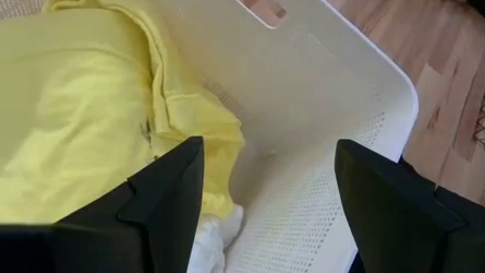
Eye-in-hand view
For the next grasp on the yellow cloth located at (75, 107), shift left or shift right? Left.
With 70 millimetres more along my pointing direction, would I still be short of the yellow cloth? Yes.
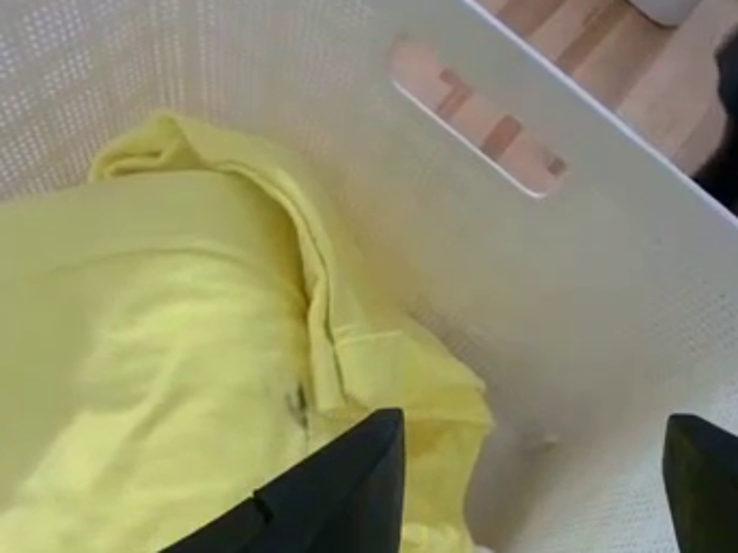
For the next grasp on the neon yellow cloth located at (171, 351), shift left or shift right? Left.
With 200 millimetres more along my pointing direction, would I still be short of the neon yellow cloth located at (171, 351)? No.
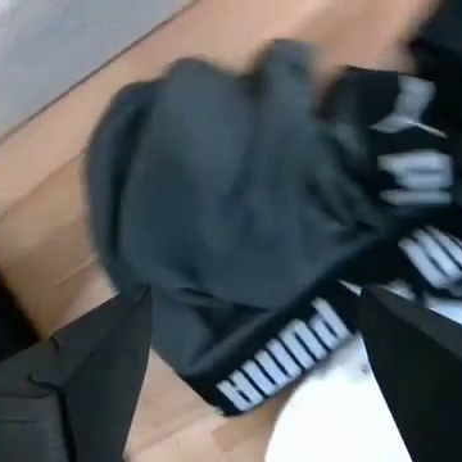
With 54 millimetres more along my pointing direction, would I still be short of the dark grey garment located at (226, 193)? Yes.
